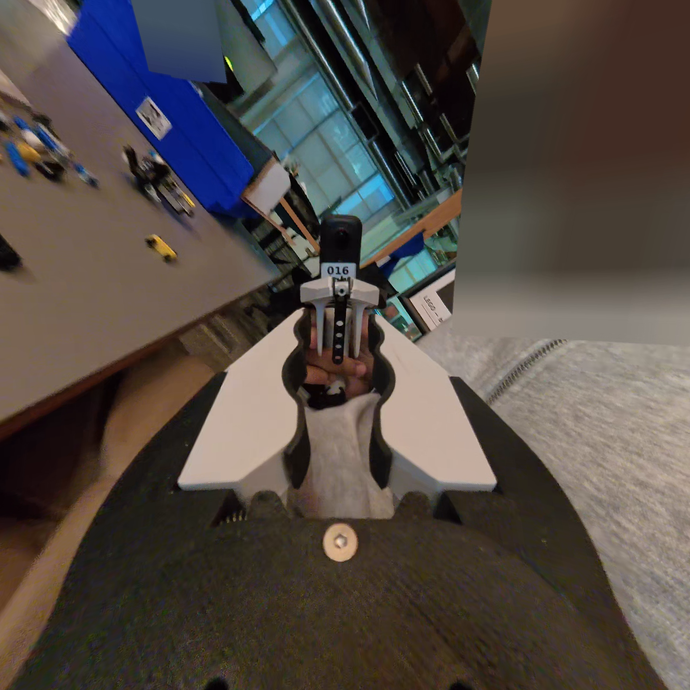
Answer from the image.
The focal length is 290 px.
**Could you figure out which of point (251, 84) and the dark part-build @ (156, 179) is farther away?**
point (251, 84)

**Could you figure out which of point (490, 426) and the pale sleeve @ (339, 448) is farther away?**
pale sleeve @ (339, 448)

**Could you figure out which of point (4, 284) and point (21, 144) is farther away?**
point (21, 144)

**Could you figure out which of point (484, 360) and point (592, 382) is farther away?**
point (484, 360)

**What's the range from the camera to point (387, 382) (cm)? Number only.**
10.0

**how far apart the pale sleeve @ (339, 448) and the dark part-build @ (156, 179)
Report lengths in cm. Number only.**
35.4

